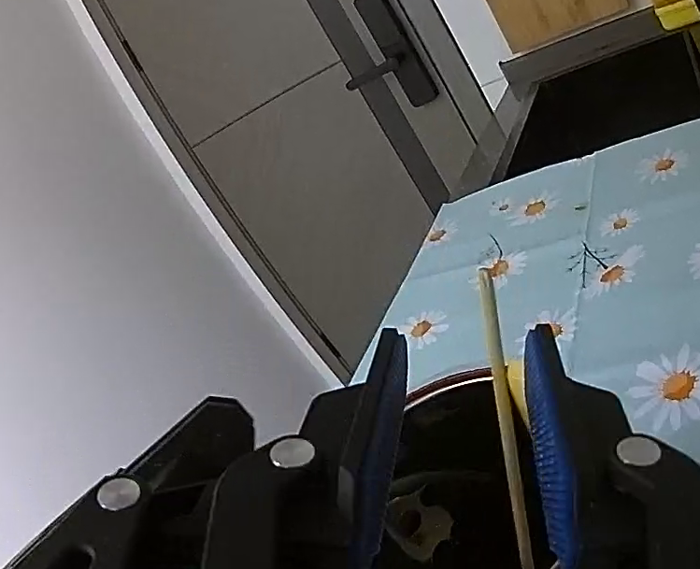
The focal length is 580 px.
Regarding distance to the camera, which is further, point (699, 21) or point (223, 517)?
point (699, 21)

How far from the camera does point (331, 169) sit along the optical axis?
146.9 cm

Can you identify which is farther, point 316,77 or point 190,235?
point 190,235

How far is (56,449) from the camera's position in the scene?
1265 mm

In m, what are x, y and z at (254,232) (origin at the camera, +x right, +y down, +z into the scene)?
(-0.294, -0.154, 1.740)

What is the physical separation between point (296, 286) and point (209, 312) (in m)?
0.289

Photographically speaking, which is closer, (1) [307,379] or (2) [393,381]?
(2) [393,381]

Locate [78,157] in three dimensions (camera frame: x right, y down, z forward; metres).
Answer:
(-0.772, -0.320, 1.447)

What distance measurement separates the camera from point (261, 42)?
1308mm

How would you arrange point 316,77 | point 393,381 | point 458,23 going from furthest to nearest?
point 316,77, point 458,23, point 393,381

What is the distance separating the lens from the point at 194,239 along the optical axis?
1.725m

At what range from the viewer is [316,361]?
1.988 meters

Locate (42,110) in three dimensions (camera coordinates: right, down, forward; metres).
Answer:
(-0.870, -0.433, 1.369)

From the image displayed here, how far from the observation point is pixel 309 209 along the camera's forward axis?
159.3 cm

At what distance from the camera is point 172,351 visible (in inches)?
62.93

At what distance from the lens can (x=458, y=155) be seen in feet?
4.228

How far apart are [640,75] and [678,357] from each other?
2.253 ft

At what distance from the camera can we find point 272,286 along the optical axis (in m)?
1.830

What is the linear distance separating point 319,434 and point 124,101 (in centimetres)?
172.9

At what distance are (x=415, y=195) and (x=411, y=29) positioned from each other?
1.404ft

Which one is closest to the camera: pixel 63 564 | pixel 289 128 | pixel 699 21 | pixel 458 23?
pixel 63 564

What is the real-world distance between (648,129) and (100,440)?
1.408 meters

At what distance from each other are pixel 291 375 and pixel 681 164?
5.167 ft
